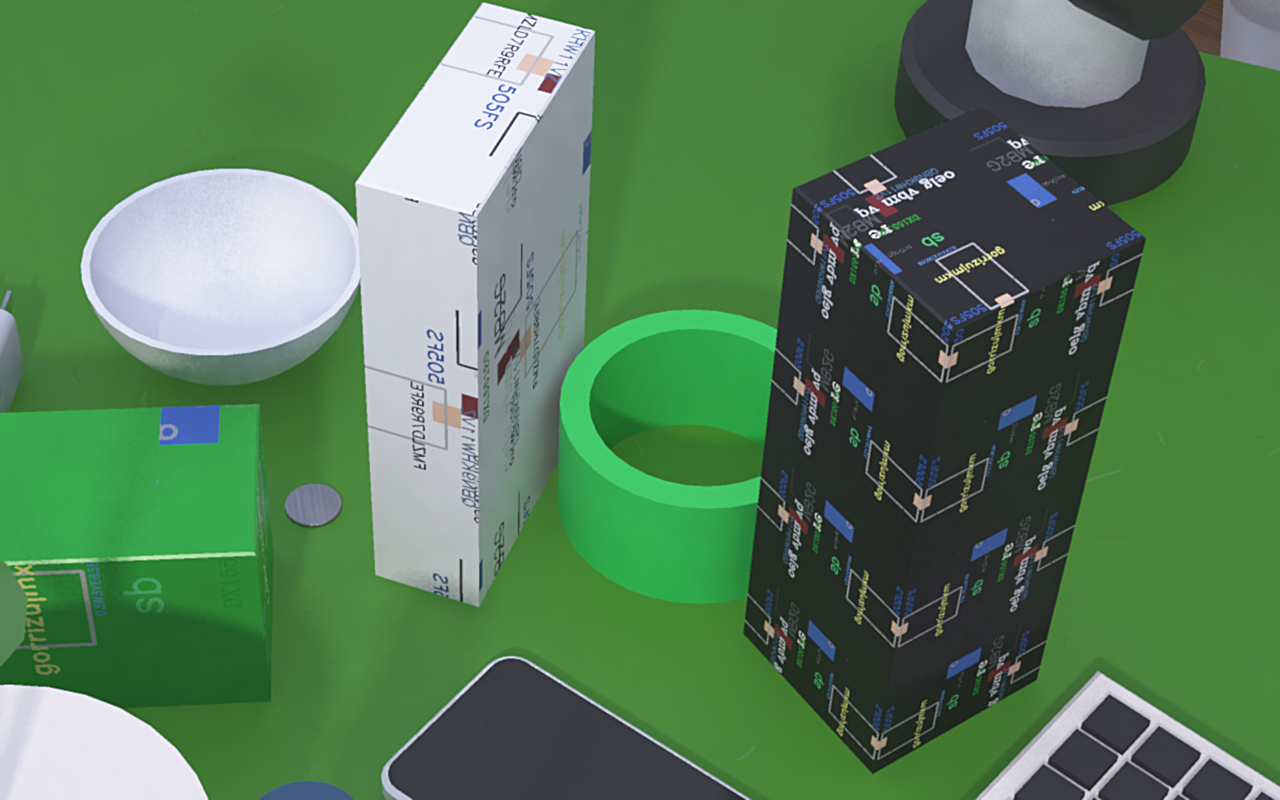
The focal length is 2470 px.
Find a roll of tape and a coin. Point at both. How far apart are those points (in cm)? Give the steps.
Roll of tape: at (645, 394), depth ~ 88.7 cm
Coin: at (313, 506), depth ~ 86.5 cm
Offset across the image ~ 12.3 cm
Depth offset = 88.7 - 86.5 = 2.2 cm
Distance = sqrt(offset across the image**2 + depth offset**2) = sqrt(12.3**2 + 2.2**2) = 12.5 cm
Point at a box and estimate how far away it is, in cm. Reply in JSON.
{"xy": [474, 296], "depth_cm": 73.7}
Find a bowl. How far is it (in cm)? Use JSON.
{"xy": [223, 274], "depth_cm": 94.2}
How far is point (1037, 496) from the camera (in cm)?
74.4
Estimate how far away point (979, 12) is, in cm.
99.3
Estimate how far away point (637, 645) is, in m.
0.830
